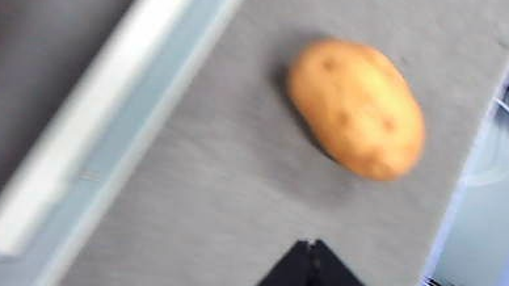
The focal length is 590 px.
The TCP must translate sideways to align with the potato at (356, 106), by 2.6 cm right.
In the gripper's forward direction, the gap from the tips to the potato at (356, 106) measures 22.3 cm.
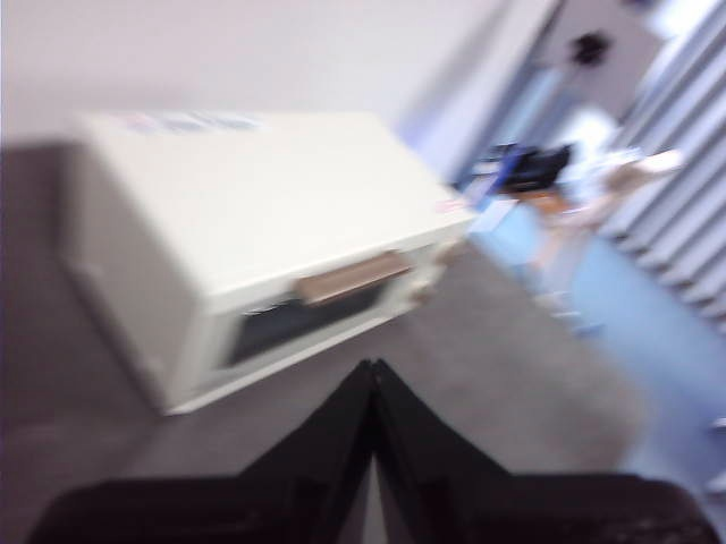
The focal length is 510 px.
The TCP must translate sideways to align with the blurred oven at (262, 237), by 8.9 cm left.
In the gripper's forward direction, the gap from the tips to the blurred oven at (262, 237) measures 29.7 cm.
